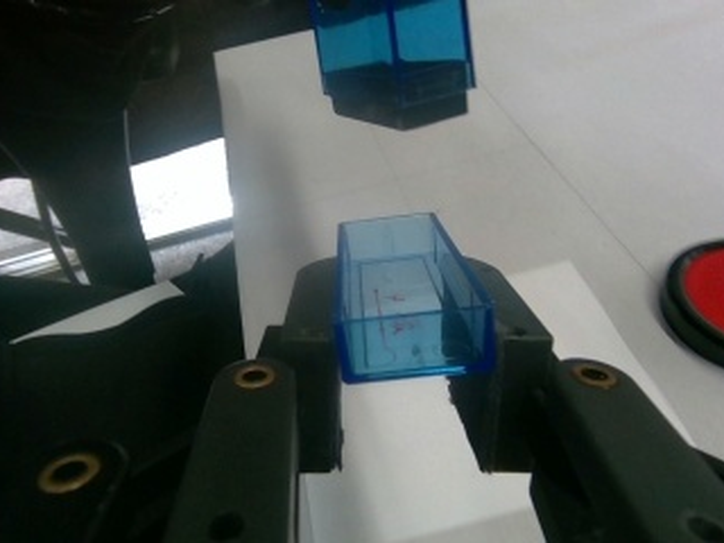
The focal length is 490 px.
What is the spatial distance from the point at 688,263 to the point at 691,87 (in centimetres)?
17.8

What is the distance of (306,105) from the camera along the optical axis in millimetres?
384

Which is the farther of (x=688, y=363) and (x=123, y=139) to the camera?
(x=123, y=139)

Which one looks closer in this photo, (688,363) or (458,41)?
(458,41)

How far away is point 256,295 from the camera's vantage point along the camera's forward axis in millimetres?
264

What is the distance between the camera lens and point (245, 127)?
375 mm

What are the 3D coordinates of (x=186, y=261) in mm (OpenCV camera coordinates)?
(-432, -25, 1200)

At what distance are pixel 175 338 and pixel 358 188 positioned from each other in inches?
5.55

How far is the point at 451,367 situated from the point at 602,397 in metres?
0.021

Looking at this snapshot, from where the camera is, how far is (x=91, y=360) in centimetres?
25.5

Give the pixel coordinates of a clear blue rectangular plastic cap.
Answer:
(415,299)

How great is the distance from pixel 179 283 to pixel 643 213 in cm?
28.9

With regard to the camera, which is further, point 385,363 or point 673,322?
point 673,322

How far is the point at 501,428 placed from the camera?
78mm

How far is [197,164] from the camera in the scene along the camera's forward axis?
1373 millimetres

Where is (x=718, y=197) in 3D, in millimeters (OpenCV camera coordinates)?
(191, -40, 267)

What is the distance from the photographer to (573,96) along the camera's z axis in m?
0.346

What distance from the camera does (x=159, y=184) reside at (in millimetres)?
1345
